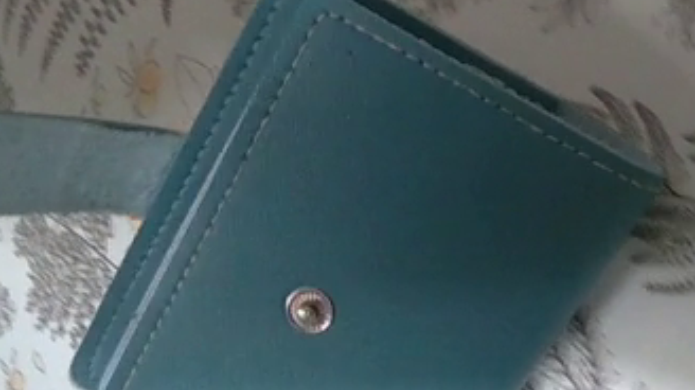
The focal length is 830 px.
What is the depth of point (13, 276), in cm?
27.8
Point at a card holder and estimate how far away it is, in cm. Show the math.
Position in the image: (386, 219)
Edges: (161, 185), (516, 389)
Size in the image = sqrt((516 - 161)^2 + (389 - 185)^2) = 409 px
Real size ≈ 7.3 cm
Depth = focal length * real size / size in the image = 830 * 7.3 / 409 = 14.8 cm
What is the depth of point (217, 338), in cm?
14.8
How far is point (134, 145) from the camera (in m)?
0.148
